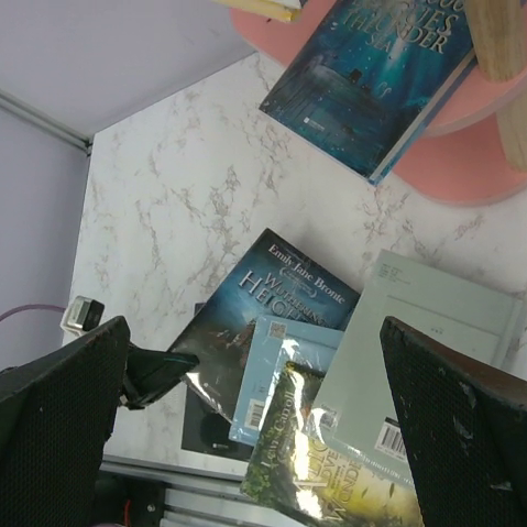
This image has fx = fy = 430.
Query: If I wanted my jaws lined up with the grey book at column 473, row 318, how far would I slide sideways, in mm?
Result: For the fingers to line up with the grey book at column 473, row 318, the hand should shift 230 mm to the right.
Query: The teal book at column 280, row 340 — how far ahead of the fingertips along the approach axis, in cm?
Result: The teal book at column 280, row 340 lies ahead of the gripper tips, along the gripper axis, by 19.0 cm.
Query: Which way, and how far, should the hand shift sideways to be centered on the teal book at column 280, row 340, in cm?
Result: The horizontal offset in the image from the tool tip to the teal book at column 280, row 340 is 3.1 cm to the right.
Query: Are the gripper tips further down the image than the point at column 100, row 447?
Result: No.
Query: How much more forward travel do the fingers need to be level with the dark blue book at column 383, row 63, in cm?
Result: Moving straight along its axis, the tool tip reaches the level of the dark blue book at column 383, row 63 after 27.2 cm.
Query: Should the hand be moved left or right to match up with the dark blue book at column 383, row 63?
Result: To grasp the dark blue book at column 383, row 63, the jaws have to slide right.
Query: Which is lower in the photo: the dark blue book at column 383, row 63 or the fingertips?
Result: The fingertips are lower in the photo.
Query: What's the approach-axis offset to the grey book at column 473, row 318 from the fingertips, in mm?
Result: The approach depth from the fingertips to the grey book at column 473, row 318 is about 165 mm.
